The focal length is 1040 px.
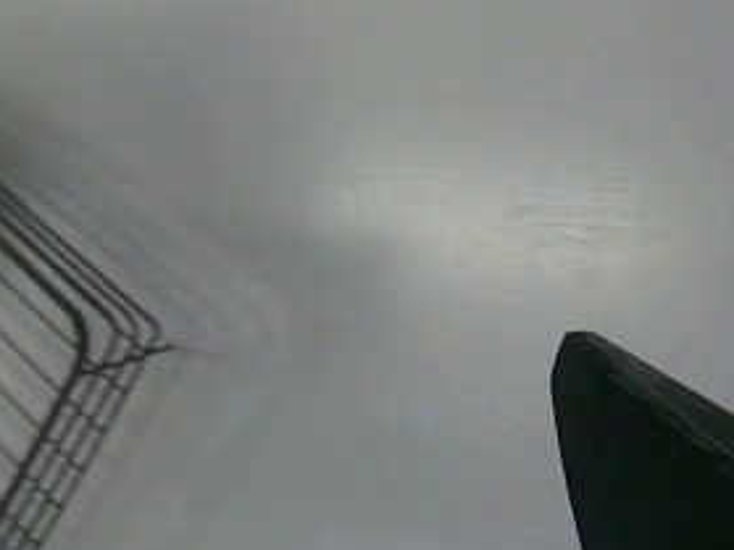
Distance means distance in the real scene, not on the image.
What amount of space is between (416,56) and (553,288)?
0.138 metres

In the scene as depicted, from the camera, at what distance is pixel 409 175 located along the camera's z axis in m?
0.539

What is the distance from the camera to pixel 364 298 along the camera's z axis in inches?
21.73

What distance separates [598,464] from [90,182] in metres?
0.542

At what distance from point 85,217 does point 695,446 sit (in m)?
0.569

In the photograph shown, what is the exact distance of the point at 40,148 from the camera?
2.114ft

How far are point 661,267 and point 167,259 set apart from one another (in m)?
0.280

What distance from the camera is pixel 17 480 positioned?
628 mm

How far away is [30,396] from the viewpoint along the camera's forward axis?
64.8 cm

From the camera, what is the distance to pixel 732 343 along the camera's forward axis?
477 millimetres

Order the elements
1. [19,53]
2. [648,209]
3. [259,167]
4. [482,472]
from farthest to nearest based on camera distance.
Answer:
[19,53] → [259,167] → [482,472] → [648,209]

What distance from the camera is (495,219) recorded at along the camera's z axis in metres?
0.520

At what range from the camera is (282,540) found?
57.8 centimetres

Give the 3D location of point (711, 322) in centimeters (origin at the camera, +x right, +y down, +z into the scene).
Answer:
(15.5, 2.1, 48.0)

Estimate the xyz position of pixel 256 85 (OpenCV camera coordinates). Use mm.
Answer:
(-63, -107, 577)

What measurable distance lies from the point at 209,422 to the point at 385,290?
136 millimetres

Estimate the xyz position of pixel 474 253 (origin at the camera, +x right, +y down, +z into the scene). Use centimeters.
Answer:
(5.3, -1.1, 52.6)

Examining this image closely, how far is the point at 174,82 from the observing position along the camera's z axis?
60.0cm

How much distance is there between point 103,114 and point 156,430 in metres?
0.194

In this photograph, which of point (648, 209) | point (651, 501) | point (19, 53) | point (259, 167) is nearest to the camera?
point (651, 501)

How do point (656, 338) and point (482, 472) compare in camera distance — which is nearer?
point (656, 338)

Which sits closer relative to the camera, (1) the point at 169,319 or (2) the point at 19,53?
(1) the point at 169,319

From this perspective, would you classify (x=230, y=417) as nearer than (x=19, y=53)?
Yes
